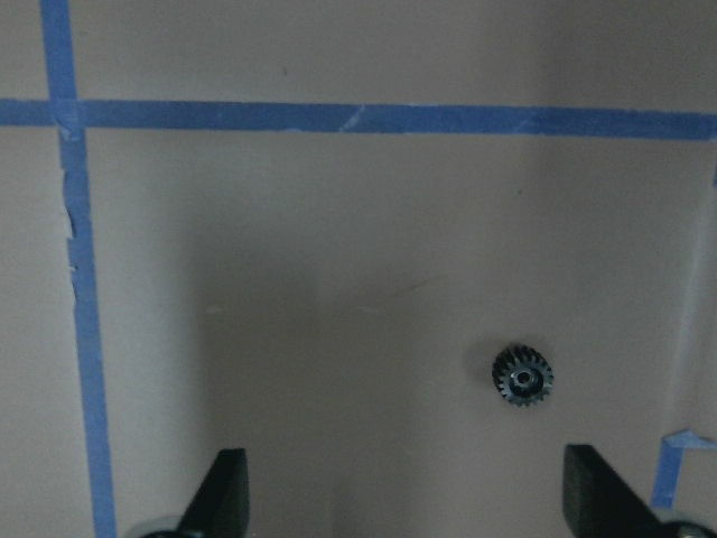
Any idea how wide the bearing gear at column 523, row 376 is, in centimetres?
2.4 centimetres

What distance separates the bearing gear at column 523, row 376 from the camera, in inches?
7.7 inches

